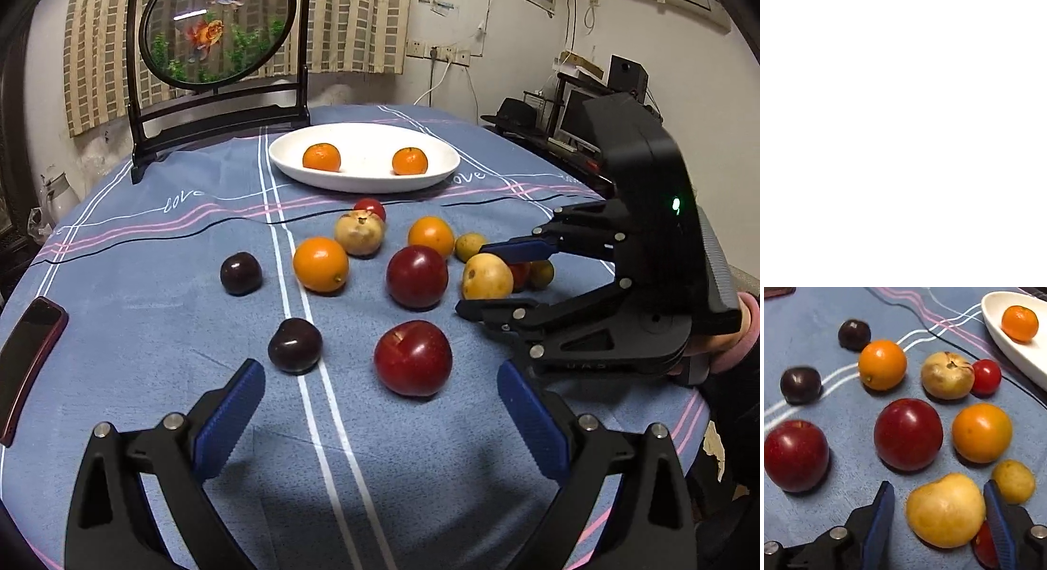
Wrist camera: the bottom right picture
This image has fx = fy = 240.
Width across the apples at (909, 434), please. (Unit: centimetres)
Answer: 3.9
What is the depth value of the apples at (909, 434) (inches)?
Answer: 4.8
